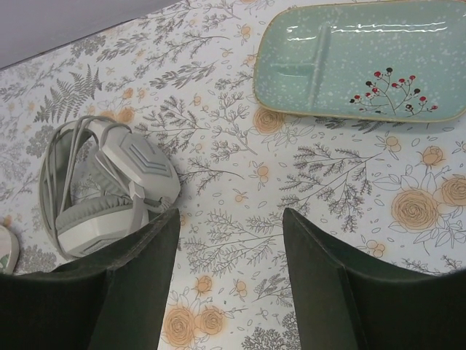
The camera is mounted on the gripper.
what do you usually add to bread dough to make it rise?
yeast
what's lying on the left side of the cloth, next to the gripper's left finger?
a pair of headphones
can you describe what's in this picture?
a robot gripper is over a flowery tablecloth with white and grey headphones on the left and a pale green divided tray with a red-berry design at the top right.
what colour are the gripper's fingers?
black or dark grey
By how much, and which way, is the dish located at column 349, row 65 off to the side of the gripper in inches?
5.1 inches to the right.
